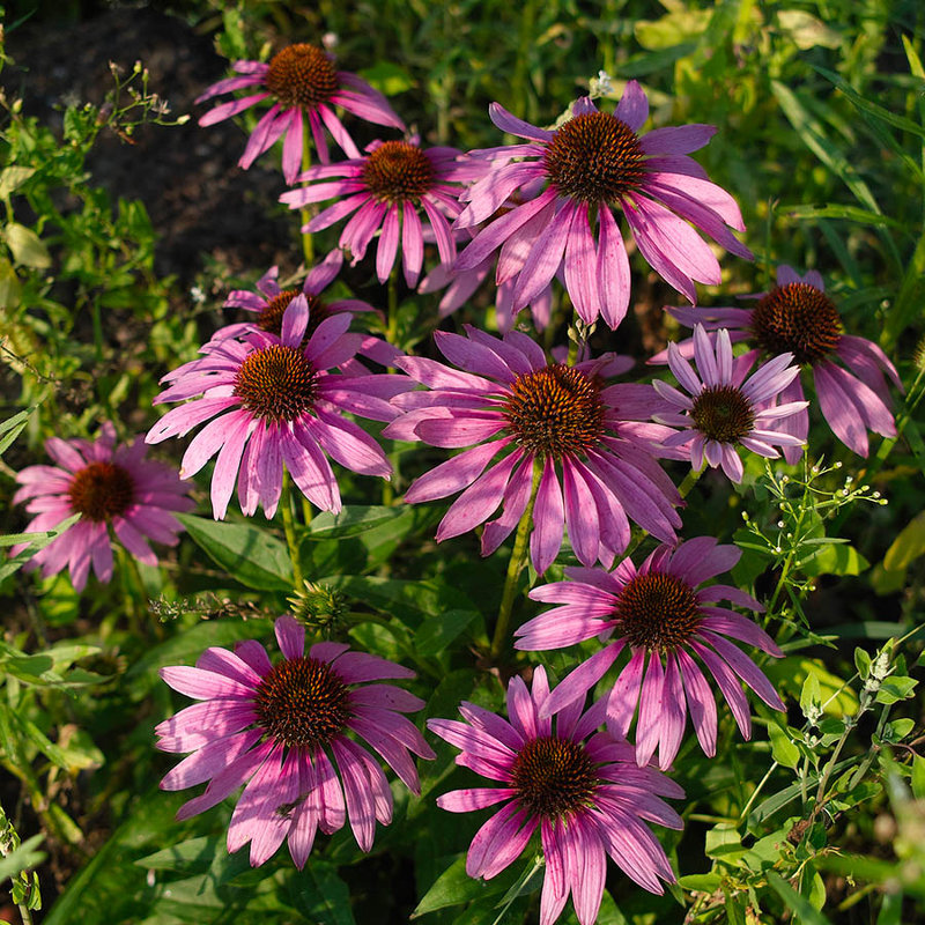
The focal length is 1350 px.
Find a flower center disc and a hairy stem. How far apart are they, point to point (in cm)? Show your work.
Flower center disc: at (594, 158), depth ≈ 41.2 cm
Hairy stem: at (515, 568), depth ≈ 41.7 cm
Offset across the image ≈ 12.8 cm
Depth offset = 41.7 − 41.2 = 0.5 cm
Straight-line distance = √(offset across the image² + depth offset²) = √(12.8² + 0.5²) = 12.8 cm
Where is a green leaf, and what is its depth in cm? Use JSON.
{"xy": [243, 552], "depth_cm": 45.7}
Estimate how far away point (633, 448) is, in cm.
40.1
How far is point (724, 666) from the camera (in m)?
0.396
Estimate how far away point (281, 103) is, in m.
0.510
